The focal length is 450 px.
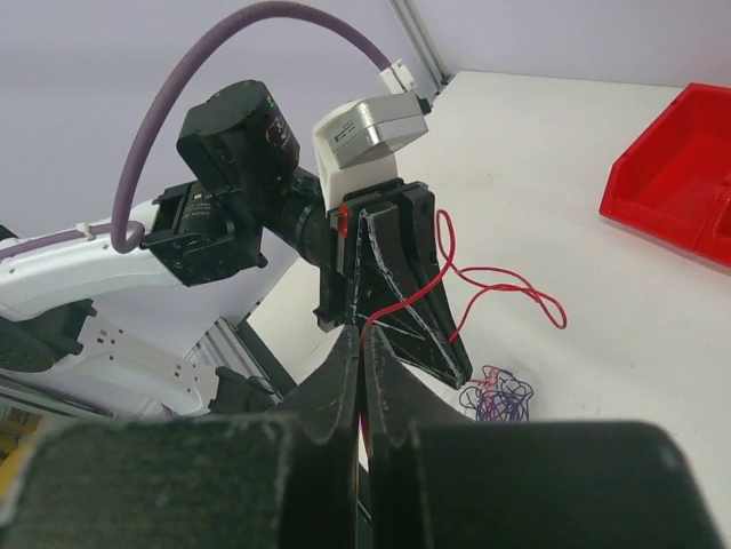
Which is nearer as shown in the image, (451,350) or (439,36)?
(451,350)

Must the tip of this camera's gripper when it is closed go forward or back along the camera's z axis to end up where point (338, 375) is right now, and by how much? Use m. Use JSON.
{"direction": "back", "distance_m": 0.052}

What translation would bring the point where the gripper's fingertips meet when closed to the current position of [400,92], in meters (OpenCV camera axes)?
(0.020, -0.121, 0.095)

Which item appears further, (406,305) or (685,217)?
(685,217)

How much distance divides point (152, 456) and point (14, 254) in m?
0.458

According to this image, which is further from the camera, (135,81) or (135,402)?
(135,402)

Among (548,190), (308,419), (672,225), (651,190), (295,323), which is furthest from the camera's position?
(295,323)

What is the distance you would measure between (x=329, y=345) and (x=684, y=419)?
0.486 m

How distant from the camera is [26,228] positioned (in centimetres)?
68.3

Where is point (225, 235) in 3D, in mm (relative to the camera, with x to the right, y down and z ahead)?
(-107, -34, 336)

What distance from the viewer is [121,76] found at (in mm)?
675

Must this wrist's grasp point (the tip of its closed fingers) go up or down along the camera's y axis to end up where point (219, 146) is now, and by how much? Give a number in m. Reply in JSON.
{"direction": "up", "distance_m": 0.101}

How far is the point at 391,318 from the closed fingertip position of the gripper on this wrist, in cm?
14.2

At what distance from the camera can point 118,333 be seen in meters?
0.512

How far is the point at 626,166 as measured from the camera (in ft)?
1.757

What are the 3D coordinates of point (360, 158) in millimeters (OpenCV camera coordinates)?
(-4, -68, 249)

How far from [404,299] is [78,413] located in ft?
2.534

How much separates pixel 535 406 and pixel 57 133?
0.765 meters

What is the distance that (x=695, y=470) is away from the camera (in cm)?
41.2

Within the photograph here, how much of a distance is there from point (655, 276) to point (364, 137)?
1.487 feet

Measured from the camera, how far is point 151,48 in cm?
68.4

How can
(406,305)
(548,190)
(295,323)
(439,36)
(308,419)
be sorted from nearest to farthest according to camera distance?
1. (308,419)
2. (406,305)
3. (548,190)
4. (295,323)
5. (439,36)

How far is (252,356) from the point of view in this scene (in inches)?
32.91

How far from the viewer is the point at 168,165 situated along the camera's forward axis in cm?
77.4

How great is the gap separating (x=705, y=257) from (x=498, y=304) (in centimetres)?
23.7

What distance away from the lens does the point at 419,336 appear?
28.3 centimetres

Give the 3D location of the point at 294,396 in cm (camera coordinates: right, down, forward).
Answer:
(-1.4, 2.3, 8.8)
